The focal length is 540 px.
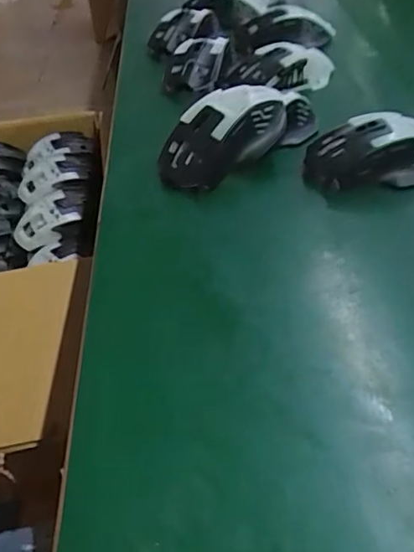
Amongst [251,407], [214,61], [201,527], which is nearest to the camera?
[201,527]

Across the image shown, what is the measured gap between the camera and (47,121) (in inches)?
31.54

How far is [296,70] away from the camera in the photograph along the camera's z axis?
51.3 cm

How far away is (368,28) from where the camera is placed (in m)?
1.073

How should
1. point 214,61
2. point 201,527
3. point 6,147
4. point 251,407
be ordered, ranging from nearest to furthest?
point 201,527
point 251,407
point 214,61
point 6,147

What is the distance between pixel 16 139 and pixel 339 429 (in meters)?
0.711

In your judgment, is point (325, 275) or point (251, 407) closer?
point (251, 407)

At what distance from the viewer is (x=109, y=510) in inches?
9.77

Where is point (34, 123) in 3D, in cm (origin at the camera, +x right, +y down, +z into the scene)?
(-25.9, -22.9, 80.6)

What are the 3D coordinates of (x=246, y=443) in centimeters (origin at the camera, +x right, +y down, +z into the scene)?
(2.0, 8.4, 26.8)

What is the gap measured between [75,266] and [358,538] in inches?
15.81

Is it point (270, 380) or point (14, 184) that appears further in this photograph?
point (14, 184)

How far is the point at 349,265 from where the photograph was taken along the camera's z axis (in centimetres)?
35.1

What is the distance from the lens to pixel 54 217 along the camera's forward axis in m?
0.661

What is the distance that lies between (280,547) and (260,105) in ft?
1.013

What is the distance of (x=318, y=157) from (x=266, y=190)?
0.047m

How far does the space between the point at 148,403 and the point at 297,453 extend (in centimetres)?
8.6

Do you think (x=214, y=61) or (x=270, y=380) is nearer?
(x=270, y=380)

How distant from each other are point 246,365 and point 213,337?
32 millimetres

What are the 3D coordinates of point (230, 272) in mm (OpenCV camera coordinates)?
(16, -2, 360)

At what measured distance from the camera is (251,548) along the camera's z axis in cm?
22.8

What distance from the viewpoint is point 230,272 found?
1.181ft

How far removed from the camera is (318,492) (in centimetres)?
24.4
